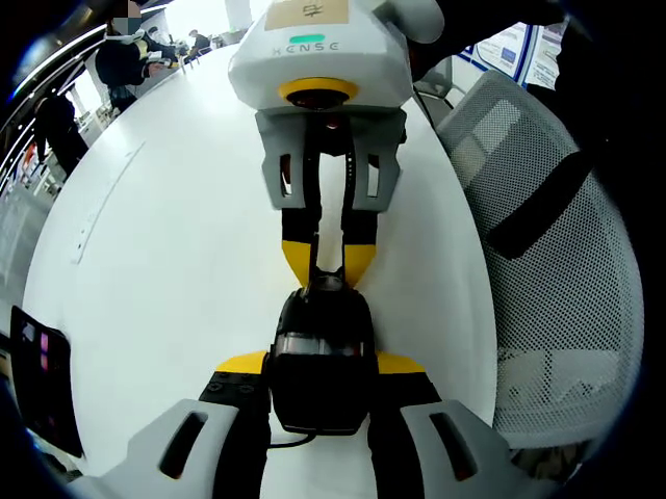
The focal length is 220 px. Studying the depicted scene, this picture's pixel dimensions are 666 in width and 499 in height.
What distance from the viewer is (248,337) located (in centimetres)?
16.4

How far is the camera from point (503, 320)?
0.178 m

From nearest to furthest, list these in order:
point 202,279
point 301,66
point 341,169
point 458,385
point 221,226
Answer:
point 301,66 < point 458,385 < point 202,279 < point 221,226 < point 341,169

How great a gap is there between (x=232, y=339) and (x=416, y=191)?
24.0 centimetres

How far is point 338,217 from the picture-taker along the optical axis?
21.3cm

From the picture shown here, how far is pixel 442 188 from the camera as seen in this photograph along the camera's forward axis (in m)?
0.233

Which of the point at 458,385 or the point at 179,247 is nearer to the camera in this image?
the point at 458,385

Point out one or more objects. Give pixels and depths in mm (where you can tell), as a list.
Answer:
- mesh chair (562, 281)
- tape measure (317, 359): 74 mm

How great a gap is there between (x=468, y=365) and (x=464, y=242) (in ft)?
0.410

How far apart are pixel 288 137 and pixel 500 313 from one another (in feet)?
0.869

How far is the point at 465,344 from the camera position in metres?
0.157

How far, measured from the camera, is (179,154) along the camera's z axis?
0.280 metres

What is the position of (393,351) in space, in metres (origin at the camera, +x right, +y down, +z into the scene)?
(0.053, 0.079, 0.159)

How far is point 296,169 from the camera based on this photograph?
0.129m

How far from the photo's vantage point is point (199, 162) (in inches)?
10.37

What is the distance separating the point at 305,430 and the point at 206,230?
208 mm

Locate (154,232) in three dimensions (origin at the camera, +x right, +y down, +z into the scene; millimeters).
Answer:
(-215, -27, 211)

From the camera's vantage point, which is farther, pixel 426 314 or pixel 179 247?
pixel 179 247
